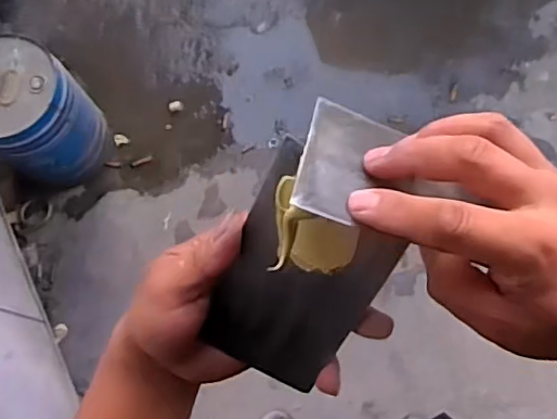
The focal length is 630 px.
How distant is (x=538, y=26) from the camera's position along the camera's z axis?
5.903 feet

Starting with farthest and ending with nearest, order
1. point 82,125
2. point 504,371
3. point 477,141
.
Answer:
point 82,125
point 504,371
point 477,141

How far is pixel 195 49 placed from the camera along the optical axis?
186.4cm

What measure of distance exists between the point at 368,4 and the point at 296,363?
160.9cm

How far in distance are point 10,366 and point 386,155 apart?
1.069 meters

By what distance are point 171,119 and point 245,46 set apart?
304mm

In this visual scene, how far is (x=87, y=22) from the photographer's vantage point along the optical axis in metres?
1.909

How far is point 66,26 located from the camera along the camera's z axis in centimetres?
191.0

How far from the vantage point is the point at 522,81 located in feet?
5.836

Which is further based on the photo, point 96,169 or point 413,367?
point 96,169

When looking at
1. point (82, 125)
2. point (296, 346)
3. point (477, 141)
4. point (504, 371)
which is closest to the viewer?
point (477, 141)

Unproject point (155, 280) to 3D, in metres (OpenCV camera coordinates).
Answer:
(-0.064, 0.037, 0.331)

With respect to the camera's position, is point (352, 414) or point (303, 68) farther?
point (303, 68)

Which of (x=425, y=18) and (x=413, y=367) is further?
(x=425, y=18)

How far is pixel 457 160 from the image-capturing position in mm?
265

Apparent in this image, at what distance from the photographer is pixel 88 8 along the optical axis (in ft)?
6.300

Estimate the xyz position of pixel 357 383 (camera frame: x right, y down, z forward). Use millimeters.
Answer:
(181, 400, 1425)

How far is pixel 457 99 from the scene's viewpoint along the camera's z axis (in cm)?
179.2

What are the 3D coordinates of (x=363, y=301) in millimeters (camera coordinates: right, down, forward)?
(42, 45, 303)

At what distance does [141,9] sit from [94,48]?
182 mm

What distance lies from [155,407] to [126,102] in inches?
60.93

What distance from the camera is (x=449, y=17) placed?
1750 mm

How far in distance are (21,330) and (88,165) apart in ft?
1.962
